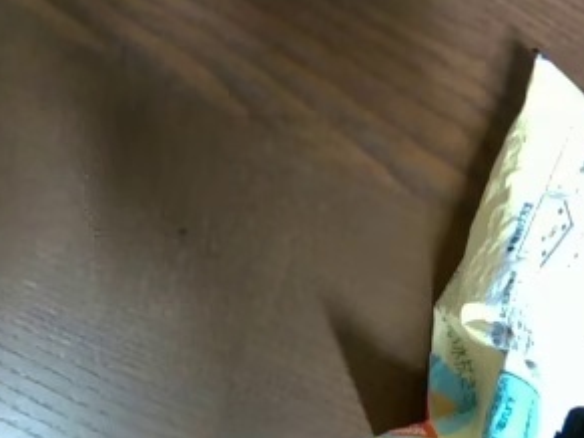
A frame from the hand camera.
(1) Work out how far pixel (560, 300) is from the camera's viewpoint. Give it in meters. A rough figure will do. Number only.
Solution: 0.26
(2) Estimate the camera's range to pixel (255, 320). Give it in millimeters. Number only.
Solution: 270
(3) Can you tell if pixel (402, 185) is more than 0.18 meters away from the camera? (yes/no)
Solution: yes
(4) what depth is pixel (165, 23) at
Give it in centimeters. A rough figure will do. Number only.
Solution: 27
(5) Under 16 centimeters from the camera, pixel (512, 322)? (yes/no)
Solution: no
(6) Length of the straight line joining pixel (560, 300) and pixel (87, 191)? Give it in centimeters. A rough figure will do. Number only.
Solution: 19
